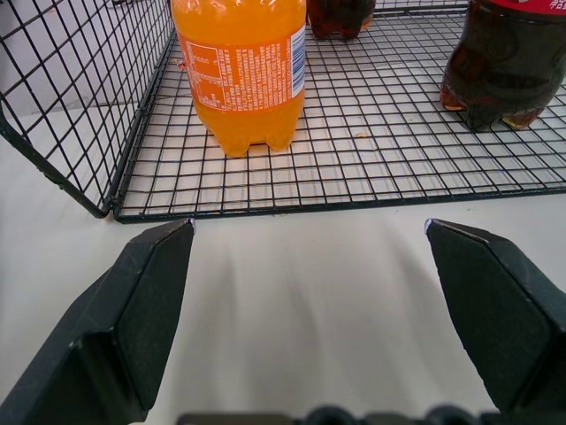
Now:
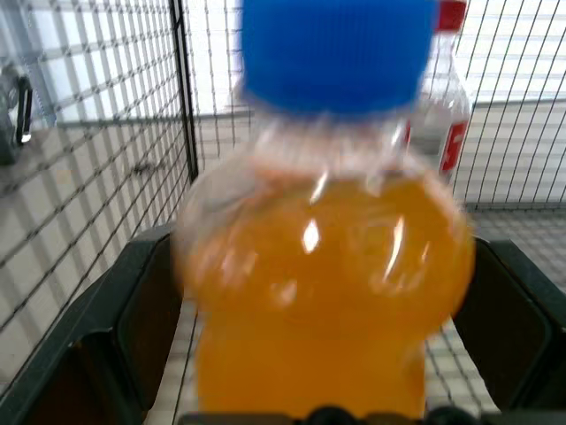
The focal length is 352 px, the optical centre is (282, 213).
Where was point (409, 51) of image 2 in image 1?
out of view
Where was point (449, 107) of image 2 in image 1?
out of view
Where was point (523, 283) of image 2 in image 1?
on the gripper
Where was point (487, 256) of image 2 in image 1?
out of view
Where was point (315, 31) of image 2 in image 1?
out of view
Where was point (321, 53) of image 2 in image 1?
out of view
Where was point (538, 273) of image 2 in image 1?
on the gripper
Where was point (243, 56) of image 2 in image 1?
out of view
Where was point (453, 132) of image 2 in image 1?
out of view
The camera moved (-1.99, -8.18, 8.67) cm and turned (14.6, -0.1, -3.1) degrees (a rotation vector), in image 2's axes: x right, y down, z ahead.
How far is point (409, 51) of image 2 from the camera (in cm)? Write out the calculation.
In image 1: out of view, so can't triangulate
Estimated depth ≈ 5.8 cm
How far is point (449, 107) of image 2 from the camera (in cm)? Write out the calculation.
In image 1: out of view, so can't triangulate
Estimated depth ≈ 20.6 cm
